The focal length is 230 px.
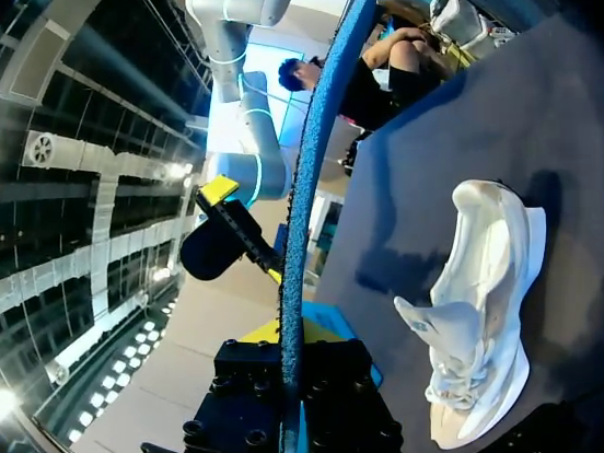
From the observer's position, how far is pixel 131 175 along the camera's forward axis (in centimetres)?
441.4

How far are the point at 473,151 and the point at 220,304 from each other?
8.665 ft

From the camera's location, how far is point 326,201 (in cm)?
179.4

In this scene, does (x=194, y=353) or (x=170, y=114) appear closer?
(x=194, y=353)

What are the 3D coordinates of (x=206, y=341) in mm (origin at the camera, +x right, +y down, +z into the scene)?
(-1001, 1218, 2075)

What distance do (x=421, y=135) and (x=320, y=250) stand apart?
1429 mm

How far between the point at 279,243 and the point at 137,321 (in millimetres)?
6650

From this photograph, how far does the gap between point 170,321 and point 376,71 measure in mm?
2881

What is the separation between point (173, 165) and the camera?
20.127 ft

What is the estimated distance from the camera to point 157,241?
6230 mm

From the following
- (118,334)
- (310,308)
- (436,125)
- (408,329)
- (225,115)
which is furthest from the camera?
(118,334)

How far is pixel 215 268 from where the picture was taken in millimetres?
282

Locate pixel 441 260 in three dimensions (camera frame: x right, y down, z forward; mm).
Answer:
(230, 55, 328)

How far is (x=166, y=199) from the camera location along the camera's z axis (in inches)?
250.09

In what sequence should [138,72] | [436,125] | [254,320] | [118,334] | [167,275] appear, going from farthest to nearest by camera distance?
[167,275] → [118,334] → [138,72] → [254,320] → [436,125]

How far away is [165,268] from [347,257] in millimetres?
7996

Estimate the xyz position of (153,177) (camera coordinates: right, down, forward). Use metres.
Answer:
(-4.077, -1.366, 5.355)

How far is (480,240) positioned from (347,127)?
1987 mm

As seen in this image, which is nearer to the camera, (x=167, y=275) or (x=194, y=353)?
(x=194, y=353)

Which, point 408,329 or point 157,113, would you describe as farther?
point 157,113

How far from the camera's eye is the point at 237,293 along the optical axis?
2542mm

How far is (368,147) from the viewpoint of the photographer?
0.860 meters

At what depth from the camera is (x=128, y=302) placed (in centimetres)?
509.6
